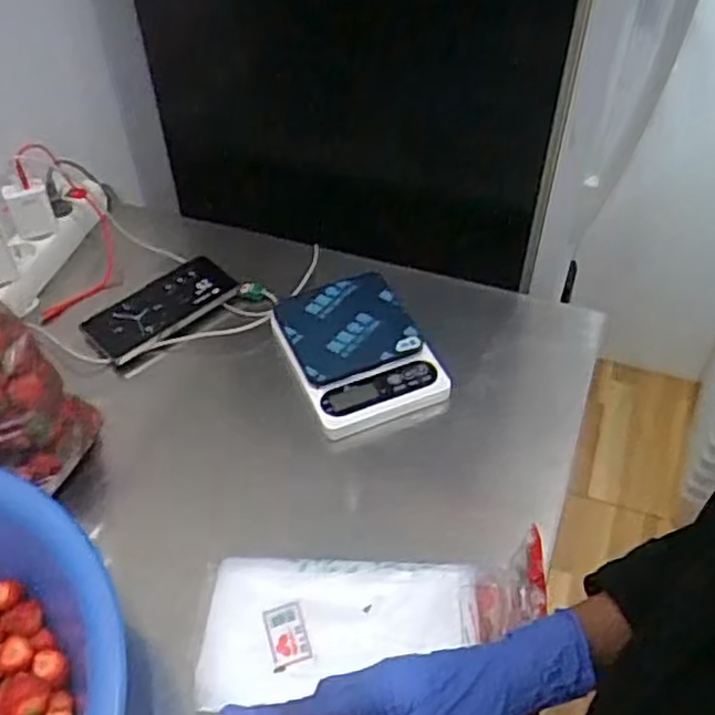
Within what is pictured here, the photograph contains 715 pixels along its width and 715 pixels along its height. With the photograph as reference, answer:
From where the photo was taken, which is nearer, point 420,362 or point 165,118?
point 420,362

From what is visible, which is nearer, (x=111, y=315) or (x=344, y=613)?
(x=344, y=613)

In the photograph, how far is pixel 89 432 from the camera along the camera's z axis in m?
0.715

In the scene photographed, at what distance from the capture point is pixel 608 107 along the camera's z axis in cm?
78.2

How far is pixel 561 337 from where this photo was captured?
2.846 feet

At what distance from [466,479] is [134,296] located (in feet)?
1.388

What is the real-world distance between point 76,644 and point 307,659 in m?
0.170

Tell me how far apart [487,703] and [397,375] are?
413 millimetres

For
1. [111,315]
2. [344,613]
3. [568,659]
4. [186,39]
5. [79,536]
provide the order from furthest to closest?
[111,315]
[186,39]
[344,613]
[79,536]
[568,659]

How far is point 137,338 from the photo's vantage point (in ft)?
2.720

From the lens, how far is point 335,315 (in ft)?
2.643

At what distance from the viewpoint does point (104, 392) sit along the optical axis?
32.48 inches

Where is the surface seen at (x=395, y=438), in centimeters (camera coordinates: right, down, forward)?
(3.9, 8.3, 77.9)

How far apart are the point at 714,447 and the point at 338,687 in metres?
1.137

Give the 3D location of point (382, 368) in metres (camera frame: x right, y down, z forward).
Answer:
(0.025, 0.011, 0.777)

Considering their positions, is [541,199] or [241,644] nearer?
[241,644]

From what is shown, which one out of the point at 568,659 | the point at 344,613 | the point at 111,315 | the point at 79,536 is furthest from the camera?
the point at 111,315

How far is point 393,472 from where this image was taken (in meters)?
0.785

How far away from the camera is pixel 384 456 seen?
0.776 meters

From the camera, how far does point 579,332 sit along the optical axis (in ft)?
2.868

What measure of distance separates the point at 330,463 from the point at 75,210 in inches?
18.18

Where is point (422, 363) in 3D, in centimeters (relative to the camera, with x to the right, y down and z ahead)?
(6.6, 0.6, 78.2)

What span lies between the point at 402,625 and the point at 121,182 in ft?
2.397
